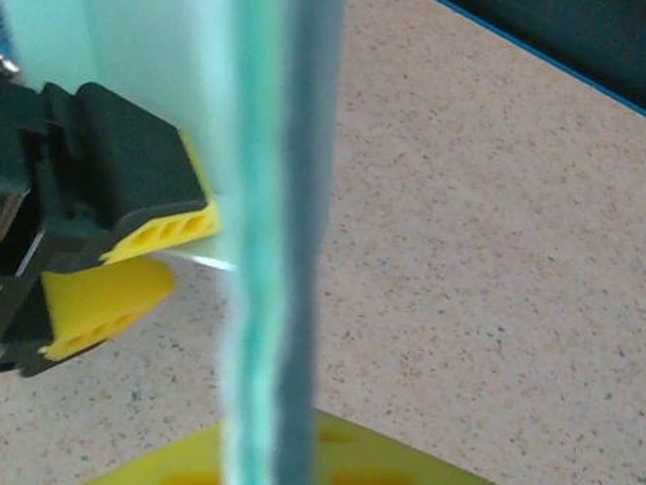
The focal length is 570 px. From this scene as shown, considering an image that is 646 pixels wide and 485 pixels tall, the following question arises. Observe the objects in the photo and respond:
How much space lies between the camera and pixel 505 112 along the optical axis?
45.7cm

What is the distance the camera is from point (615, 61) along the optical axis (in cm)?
49.7

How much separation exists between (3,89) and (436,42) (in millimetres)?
409

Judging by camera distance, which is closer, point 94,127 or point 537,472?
point 94,127

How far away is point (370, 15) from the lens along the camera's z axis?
0.488 m

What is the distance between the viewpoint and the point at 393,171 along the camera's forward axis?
40.7 centimetres

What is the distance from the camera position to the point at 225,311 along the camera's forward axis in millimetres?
331

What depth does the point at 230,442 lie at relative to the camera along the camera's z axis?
78 millimetres

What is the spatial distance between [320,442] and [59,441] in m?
0.253

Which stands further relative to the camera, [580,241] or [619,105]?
[619,105]

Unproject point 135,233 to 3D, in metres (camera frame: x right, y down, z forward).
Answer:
(-0.055, -0.003, 0.163)

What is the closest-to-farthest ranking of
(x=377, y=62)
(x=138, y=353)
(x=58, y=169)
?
(x=58, y=169) → (x=138, y=353) → (x=377, y=62)

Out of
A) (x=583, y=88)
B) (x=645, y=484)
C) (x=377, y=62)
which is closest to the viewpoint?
(x=645, y=484)

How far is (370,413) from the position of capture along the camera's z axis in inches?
12.57

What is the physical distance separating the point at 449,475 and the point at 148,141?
141 mm

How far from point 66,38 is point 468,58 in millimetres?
368

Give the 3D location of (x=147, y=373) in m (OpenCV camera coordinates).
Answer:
(-0.097, 0.072, 0.305)

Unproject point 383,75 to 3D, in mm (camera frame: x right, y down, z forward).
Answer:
(48, -134, 454)

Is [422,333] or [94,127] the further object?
[422,333]

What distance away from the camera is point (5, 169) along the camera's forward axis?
4.98 inches

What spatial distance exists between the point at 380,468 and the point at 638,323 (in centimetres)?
36.9

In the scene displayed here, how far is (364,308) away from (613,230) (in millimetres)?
200

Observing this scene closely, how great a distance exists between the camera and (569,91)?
1.590 feet
